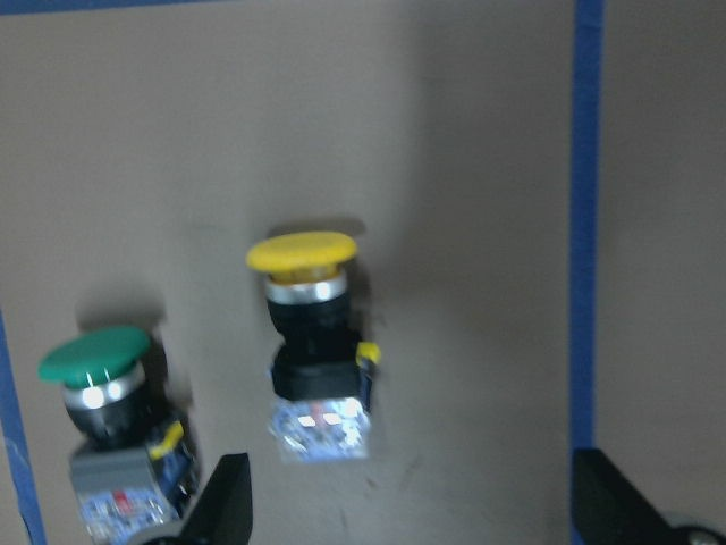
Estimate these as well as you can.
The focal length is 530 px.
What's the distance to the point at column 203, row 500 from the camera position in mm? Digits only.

121

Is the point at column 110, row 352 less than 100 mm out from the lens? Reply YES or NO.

NO.

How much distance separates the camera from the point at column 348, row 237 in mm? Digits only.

195

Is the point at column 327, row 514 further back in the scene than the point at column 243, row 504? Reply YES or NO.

YES.

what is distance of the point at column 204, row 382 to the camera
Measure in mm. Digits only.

210

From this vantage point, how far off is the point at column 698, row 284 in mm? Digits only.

190

